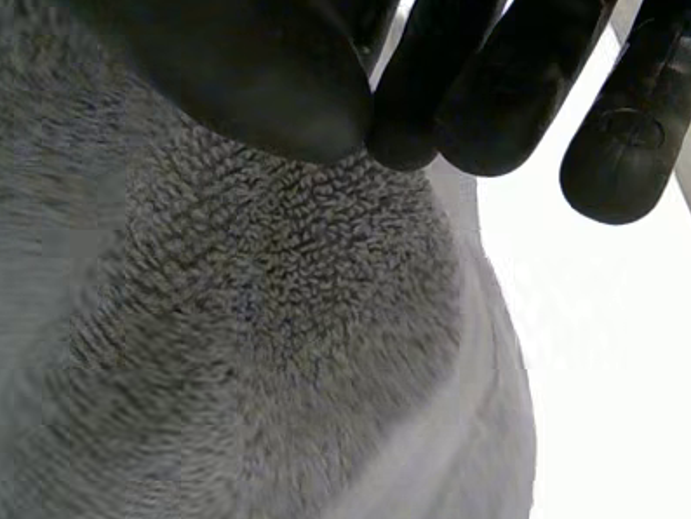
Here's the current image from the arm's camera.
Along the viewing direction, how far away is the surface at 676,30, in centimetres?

Approximately 10.6 cm.

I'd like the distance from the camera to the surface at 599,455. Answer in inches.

Approximately 14.8 in.

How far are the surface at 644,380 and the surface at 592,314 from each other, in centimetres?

Approximately 5.8 cm.

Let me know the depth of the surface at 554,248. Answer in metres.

Approximately 0.435 m.

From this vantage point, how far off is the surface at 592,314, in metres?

Approximately 0.433 m.

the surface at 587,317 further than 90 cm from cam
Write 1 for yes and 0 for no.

0

